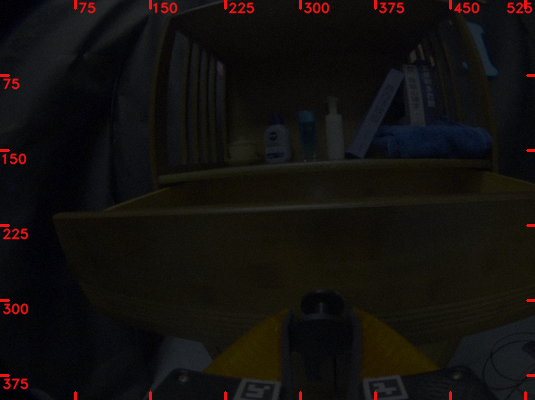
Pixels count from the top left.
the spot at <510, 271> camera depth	11.1 centimeters
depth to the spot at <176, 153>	72.3 centimeters
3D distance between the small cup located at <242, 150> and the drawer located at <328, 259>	52.3 centimeters
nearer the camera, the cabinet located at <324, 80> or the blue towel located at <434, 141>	The blue towel
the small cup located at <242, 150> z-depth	62.1 centimeters
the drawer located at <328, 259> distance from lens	13.8 centimeters
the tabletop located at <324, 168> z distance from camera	34.0 centimeters
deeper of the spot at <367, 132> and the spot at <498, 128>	The spot at <498, 128>
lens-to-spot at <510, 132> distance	56.1 centimeters
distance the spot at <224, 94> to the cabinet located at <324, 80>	28.5 centimeters
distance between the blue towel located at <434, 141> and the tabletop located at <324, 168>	16.6 centimeters
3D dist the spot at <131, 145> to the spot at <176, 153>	15.9 centimeters
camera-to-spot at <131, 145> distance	70.1 centimeters
